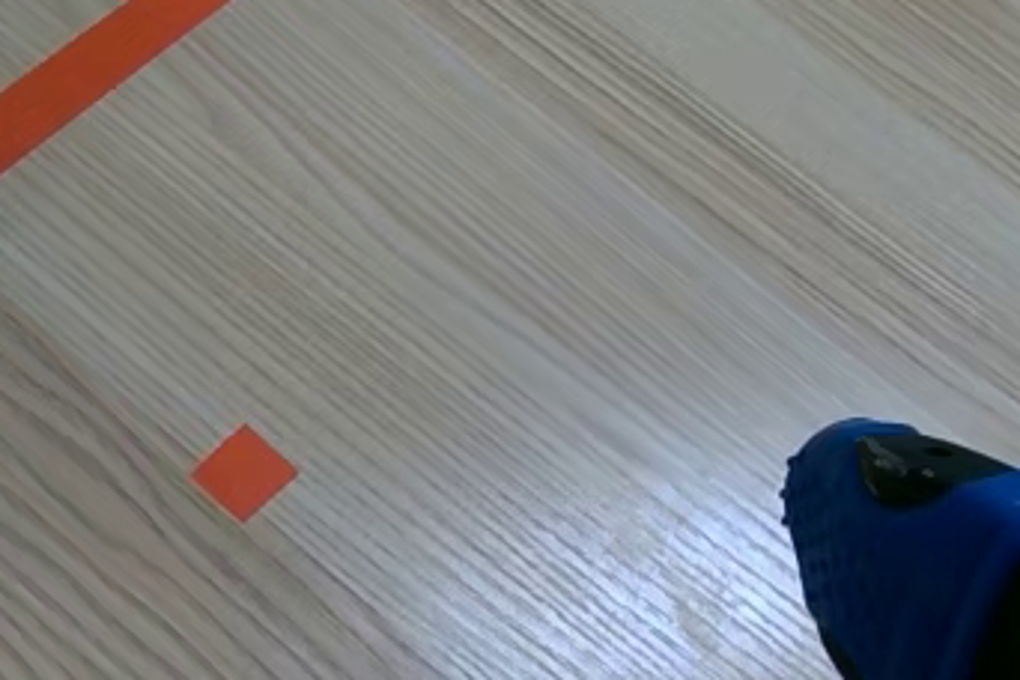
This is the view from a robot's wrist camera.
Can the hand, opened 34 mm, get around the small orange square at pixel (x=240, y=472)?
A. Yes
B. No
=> A
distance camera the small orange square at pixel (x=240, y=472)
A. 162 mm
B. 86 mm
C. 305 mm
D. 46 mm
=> C
